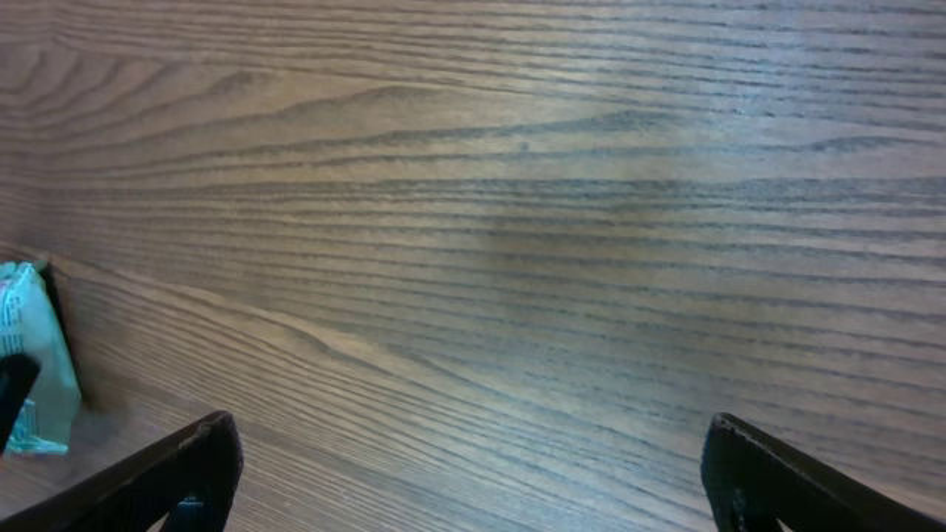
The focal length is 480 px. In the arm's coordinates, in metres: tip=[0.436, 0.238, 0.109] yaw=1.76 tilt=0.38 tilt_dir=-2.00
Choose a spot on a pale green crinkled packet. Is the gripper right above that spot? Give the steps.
Pale green crinkled packet: pixel (31, 333)
Going straight down, the gripper lands at: (553, 293)
Gap right in the image ≈ -0.322 m
Gap up in the image ≈ -0.053 m
Image right, in the arm's axes = (cos(yaw), sin(yaw)) = (cos(1.76), sin(1.76)) = (-0.188, 0.982)
Image up, in the arm's axes = (-sin(yaw), cos(yaw)) = (-0.982, -0.188)
Move = gap right · image right + gap up · image up = -0.322 · (-0.188, 0.982) + (-0.053) · (-0.982, -0.188) = (0.113, -0.306) m
Target = tip + move = (0.436, 0.238) + (0.113, -0.306) = (0.549, -0.068) m
Length of the move = √(0.113² + (-0.306)²) = 0.326 m
Lined up (within 0.02 m)? 0.326 ≥ 0.02, so no
